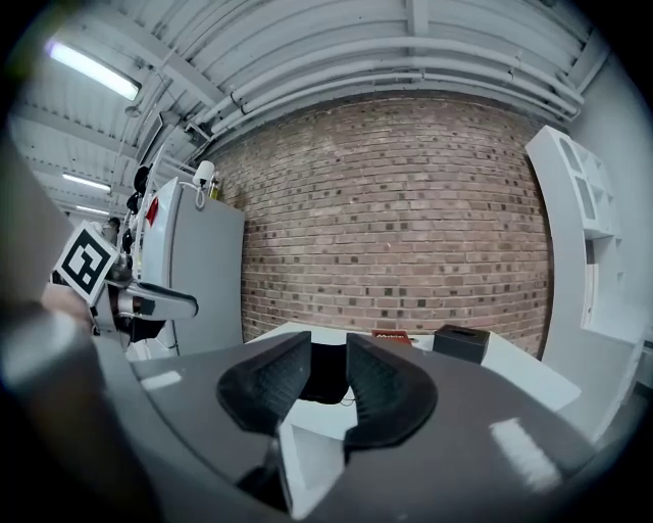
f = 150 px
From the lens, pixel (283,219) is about 1.002 metres away.
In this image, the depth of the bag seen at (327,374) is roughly 0.428 metres.
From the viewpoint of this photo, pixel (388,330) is 0.760 metres away.
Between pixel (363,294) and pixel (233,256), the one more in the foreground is pixel (363,294).
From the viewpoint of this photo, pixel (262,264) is 1.033 metres away.
